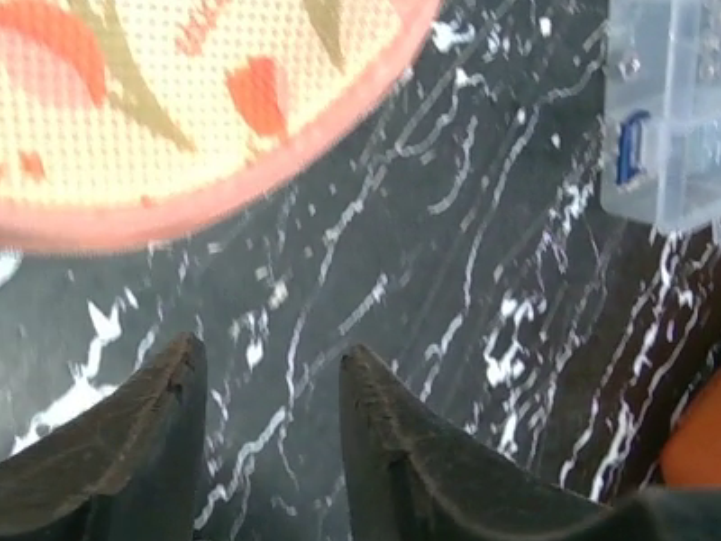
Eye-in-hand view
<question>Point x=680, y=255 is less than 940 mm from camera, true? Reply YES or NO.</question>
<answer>YES.</answer>
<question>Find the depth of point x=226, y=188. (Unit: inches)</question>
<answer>7.8 in.</answer>
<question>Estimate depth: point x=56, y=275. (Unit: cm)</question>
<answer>21.3 cm.</answer>
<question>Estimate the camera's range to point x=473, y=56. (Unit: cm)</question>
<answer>29.4 cm.</answer>
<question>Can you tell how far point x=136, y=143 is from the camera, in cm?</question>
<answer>18.3 cm.</answer>
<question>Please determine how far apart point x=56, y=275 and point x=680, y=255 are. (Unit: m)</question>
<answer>0.336 m.</answer>
